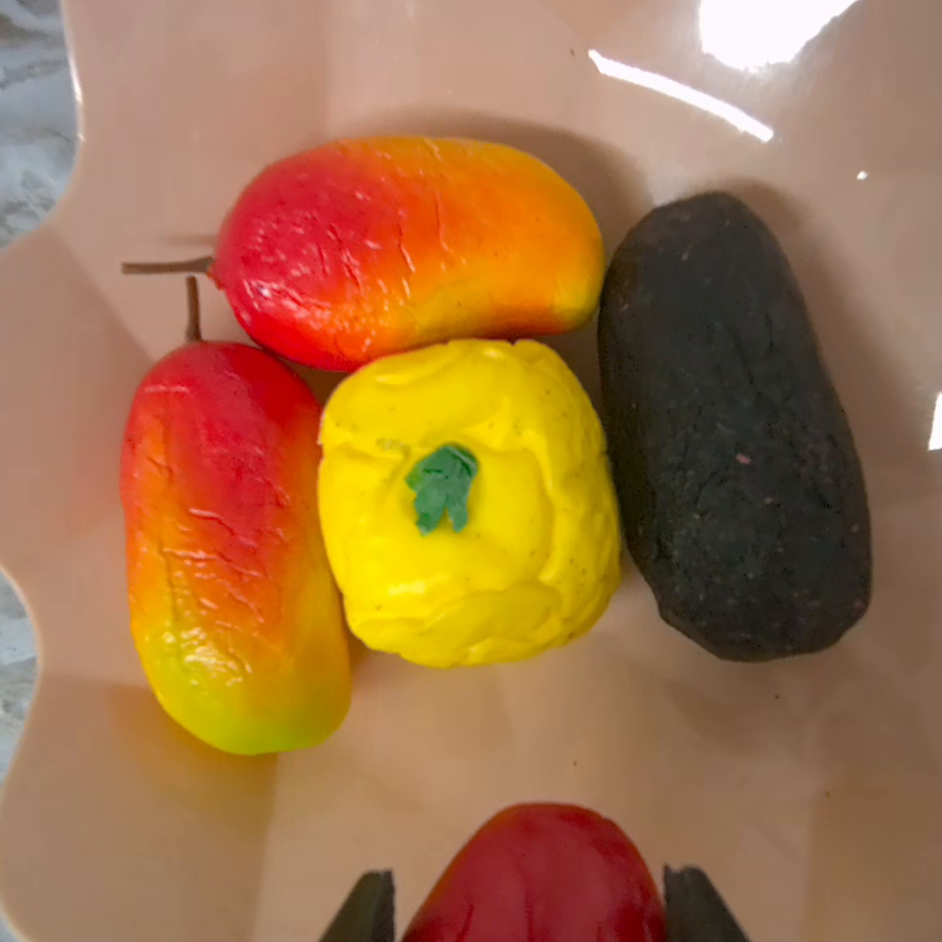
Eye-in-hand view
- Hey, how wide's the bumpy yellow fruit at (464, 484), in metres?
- 0.05 m.
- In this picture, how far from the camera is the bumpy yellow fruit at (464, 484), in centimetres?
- 12 cm.
